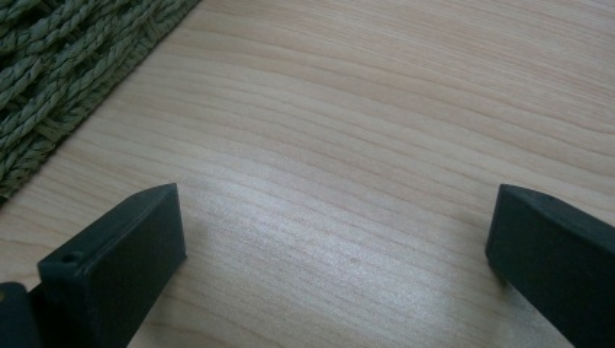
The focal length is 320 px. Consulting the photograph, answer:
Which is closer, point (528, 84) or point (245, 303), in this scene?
point (245, 303)

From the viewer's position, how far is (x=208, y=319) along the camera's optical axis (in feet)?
0.29

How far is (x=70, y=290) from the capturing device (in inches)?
2.01

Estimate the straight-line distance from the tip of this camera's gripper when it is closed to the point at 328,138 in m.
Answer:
0.02

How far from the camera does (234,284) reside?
3.64 inches

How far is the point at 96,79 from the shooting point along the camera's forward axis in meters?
0.11

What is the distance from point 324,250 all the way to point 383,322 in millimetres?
26

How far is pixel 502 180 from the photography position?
0.11m

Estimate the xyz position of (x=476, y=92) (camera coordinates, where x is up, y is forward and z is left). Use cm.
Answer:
(3.2, 12.5, -6.7)

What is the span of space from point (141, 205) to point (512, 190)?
0.286ft

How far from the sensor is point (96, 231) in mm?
61

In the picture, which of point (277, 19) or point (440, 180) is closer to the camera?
point (440, 180)

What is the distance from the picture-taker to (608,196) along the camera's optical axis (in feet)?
0.34

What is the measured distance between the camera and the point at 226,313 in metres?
0.09

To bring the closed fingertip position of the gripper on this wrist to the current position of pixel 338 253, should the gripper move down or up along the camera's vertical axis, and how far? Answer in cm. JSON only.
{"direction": "down", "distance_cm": 1.8}

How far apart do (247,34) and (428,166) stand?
96 mm

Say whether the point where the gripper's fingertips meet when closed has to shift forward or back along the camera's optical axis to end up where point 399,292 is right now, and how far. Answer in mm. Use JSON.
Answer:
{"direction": "back", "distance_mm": 21}

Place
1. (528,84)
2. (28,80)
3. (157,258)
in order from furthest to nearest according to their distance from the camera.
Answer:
(528,84)
(28,80)
(157,258)

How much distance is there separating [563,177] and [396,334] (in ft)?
0.26

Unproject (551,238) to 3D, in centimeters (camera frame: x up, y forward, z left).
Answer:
(-1.4, 6.5, -5.1)

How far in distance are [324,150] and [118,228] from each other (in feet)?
0.23

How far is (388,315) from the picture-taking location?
0.291 ft

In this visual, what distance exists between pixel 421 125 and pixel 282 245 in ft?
0.22

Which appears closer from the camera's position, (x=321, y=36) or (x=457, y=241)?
(x=457, y=241)

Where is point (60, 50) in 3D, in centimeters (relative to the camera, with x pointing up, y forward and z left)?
(4.0, 10.1, 8.0)

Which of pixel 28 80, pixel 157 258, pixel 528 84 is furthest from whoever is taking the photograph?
pixel 528 84

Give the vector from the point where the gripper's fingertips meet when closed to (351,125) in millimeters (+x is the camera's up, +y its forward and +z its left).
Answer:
(25, 5, -8)
